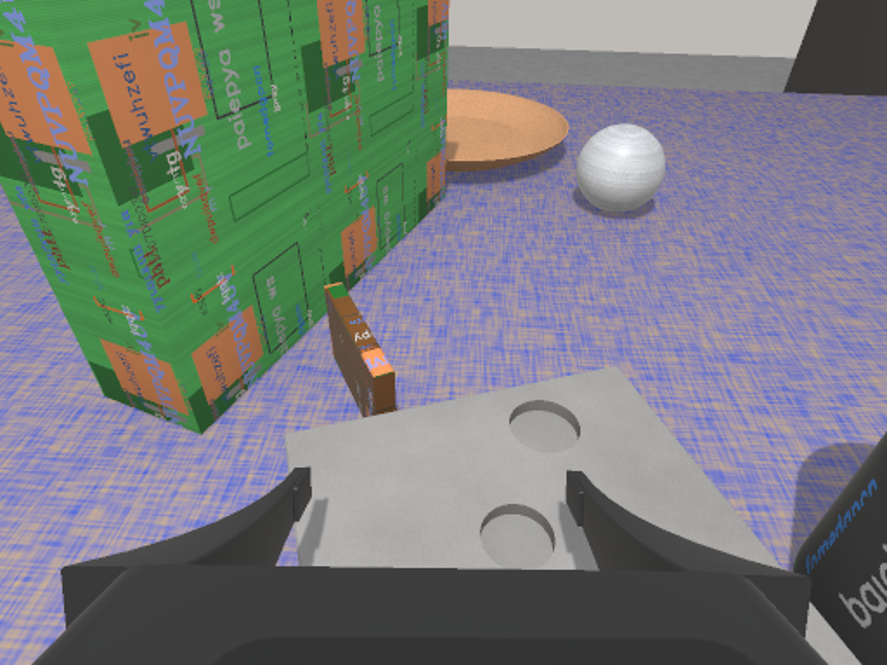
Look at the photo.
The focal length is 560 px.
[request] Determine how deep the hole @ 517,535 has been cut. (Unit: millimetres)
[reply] 5
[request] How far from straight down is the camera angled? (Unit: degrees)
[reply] 52
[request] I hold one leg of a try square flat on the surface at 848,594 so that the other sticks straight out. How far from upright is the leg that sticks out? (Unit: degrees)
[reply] 90
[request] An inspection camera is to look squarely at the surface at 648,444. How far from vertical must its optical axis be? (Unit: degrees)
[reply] 0
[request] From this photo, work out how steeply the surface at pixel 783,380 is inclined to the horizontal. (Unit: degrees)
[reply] 0
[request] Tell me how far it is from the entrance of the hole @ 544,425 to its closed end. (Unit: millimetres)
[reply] 5
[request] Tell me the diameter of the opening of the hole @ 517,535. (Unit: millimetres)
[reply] 22
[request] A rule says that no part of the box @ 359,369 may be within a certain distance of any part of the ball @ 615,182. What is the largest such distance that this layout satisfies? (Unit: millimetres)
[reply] 200
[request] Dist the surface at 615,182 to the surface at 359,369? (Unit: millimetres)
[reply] 227
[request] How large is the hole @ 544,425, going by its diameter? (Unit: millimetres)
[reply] 25
